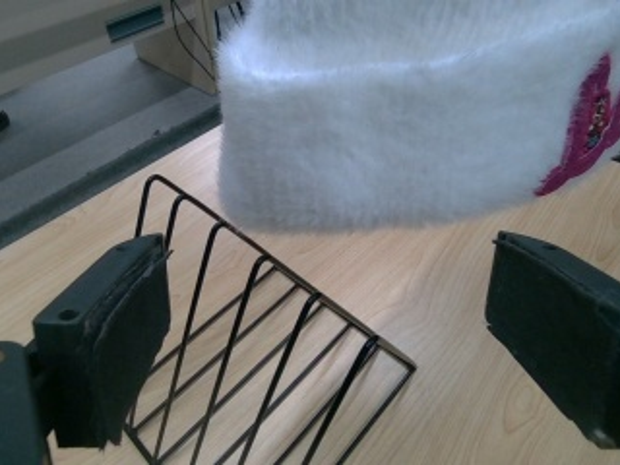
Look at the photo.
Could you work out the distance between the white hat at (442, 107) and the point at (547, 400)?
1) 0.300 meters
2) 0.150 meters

1) 0.300 meters

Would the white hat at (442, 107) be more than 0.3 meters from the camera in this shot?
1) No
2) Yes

1) No

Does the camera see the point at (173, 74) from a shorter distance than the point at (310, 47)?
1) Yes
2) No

2) No

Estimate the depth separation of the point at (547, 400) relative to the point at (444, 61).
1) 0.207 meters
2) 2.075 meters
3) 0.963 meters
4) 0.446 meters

1) 0.207 meters

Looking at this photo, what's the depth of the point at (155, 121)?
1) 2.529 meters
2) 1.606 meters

2) 1.606 meters

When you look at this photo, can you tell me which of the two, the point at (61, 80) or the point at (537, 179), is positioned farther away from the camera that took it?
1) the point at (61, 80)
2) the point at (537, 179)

1) the point at (61, 80)

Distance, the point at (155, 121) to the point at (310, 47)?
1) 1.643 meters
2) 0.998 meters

1) 1.643 meters

